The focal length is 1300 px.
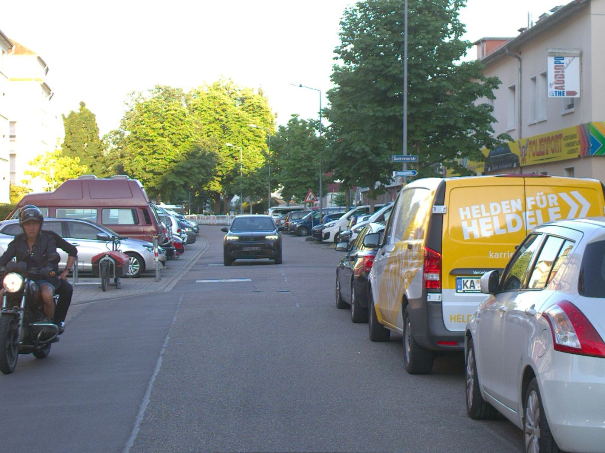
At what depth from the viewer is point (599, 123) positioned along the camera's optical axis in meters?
39.6

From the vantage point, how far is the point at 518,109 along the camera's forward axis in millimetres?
51901

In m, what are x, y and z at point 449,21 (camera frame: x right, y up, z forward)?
(4.69, 6.50, 41.39)

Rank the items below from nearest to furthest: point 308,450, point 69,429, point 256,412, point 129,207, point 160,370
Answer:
point 308,450, point 69,429, point 256,412, point 160,370, point 129,207

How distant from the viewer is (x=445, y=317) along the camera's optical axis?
1132 cm

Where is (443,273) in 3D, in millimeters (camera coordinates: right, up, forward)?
(1239, -410, 11394)

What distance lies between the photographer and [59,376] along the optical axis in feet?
40.7

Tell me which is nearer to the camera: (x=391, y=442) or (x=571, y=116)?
(x=391, y=442)

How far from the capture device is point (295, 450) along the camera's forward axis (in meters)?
8.28

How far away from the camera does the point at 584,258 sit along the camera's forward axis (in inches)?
282

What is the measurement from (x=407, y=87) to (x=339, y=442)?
33.9 meters

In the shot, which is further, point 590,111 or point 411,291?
point 590,111

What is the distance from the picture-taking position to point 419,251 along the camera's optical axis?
40.2 feet

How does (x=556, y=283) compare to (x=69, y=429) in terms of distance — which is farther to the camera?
(x=69, y=429)

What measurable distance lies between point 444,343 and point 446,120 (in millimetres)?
31164

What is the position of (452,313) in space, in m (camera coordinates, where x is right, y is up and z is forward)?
(1.30, -0.75, 11.26)

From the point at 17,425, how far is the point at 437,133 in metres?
34.7

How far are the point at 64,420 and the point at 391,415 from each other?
2.45 metres

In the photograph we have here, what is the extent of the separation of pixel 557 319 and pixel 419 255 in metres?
5.07

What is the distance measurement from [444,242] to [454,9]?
105 feet

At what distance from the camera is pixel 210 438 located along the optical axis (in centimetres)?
876

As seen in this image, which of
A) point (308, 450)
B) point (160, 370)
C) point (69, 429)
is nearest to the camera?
point (308, 450)

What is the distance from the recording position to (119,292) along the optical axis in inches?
998
